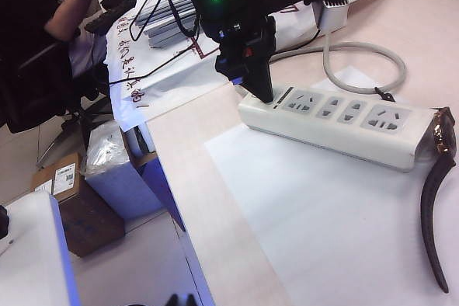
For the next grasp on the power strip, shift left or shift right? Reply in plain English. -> Easy: right.
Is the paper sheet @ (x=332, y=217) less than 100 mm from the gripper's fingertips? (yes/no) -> No.
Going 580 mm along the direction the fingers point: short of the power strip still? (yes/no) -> No.
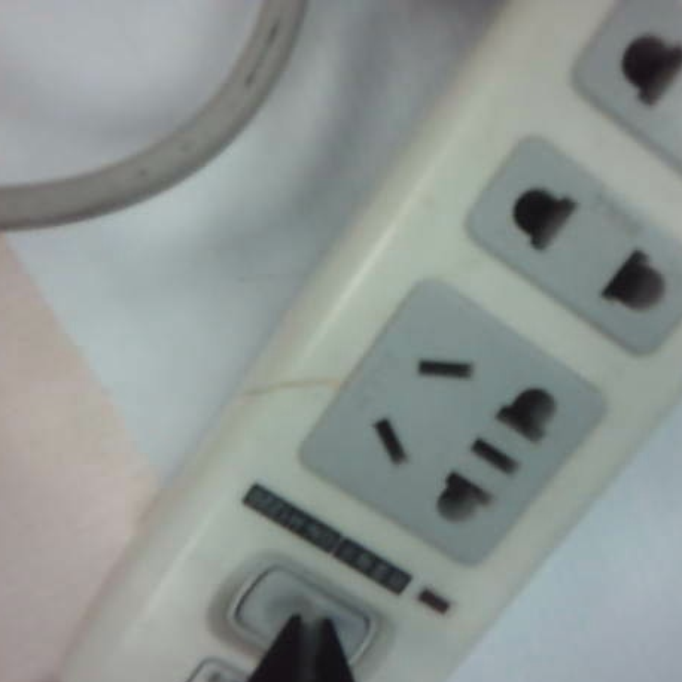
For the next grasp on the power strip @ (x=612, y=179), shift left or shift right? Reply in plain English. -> Easy: right.
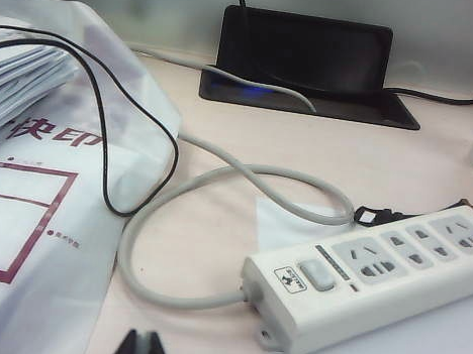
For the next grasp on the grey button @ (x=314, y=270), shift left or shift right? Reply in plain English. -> Easy: right.
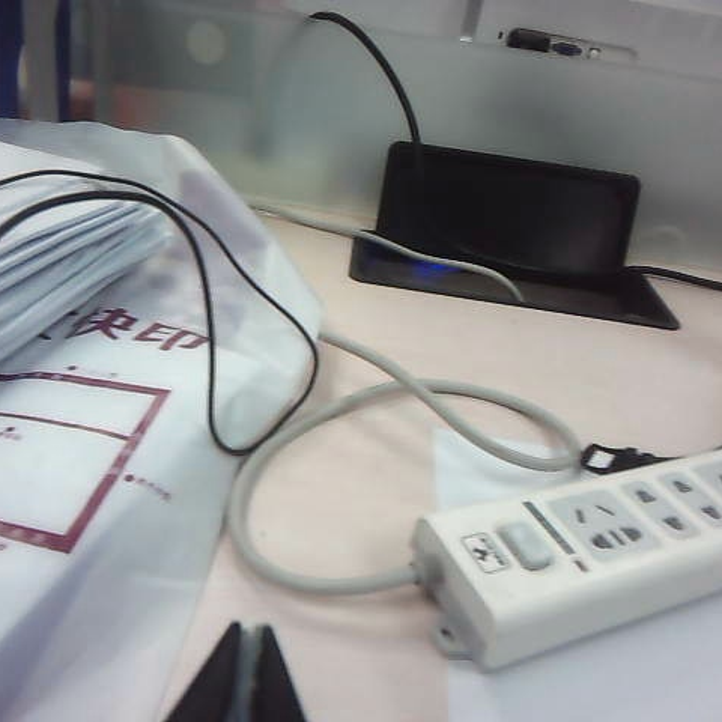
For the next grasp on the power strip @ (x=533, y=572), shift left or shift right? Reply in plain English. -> Easy: right.
